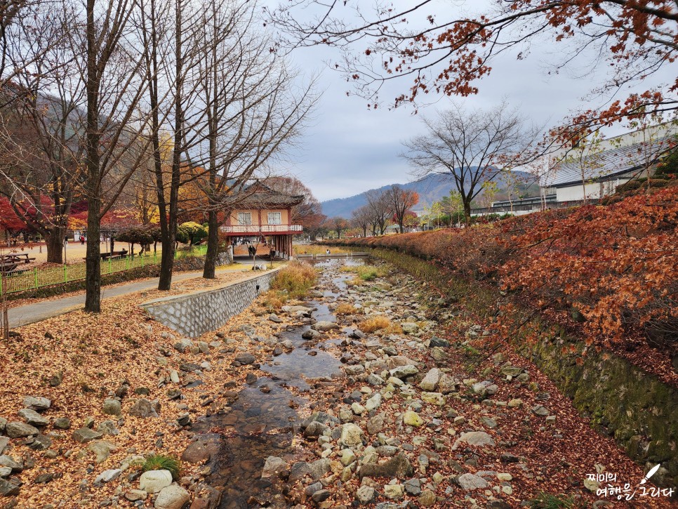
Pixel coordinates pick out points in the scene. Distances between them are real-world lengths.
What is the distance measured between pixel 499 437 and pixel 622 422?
171 cm

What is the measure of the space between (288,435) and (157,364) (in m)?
3.98

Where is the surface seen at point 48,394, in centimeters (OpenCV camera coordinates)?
(-492, 237, 561)

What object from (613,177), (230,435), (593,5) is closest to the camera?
(593,5)

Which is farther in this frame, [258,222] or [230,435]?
[258,222]

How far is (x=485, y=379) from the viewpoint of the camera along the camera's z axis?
24.7 ft

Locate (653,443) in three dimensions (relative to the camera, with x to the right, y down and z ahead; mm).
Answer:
(3998, 2398, 4203)

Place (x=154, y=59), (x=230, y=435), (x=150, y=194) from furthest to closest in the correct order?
(x=150, y=194) → (x=154, y=59) → (x=230, y=435)

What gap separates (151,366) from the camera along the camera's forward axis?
7703 millimetres

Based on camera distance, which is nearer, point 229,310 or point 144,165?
point 144,165

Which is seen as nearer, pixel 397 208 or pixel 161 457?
pixel 161 457

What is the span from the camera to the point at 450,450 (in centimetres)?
527

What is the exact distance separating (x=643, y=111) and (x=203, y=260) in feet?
71.7

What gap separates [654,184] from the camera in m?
6.87

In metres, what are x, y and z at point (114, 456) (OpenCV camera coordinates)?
(-3.39, 3.05, 4.99)

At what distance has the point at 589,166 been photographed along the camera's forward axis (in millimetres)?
9742

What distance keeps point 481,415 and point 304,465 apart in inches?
133

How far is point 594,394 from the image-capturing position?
5.43 m

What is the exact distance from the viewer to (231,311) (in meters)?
13.7

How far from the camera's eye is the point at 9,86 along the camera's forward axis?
31.7ft

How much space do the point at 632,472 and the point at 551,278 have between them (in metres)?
4.06

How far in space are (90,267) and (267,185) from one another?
7.01 m

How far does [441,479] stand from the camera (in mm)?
4629
